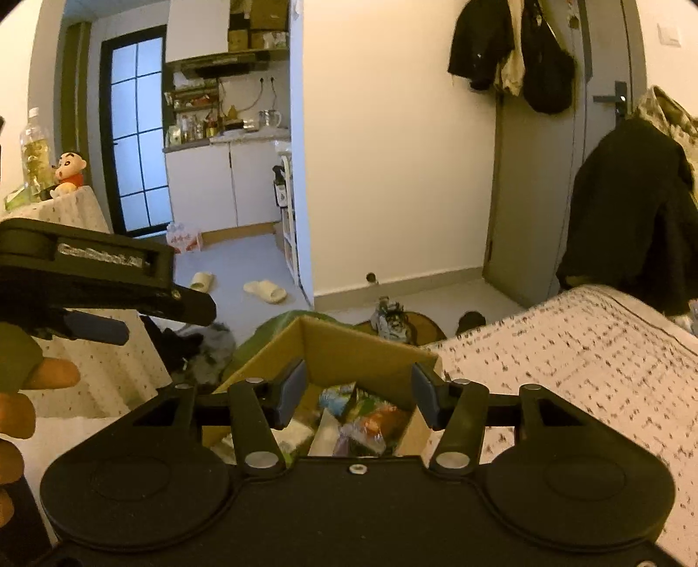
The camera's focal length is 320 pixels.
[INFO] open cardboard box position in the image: (349, 349)
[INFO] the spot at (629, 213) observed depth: 46 centimetres
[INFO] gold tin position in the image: no gold tin in view
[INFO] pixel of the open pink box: can't see any open pink box
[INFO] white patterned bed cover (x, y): (567, 349)
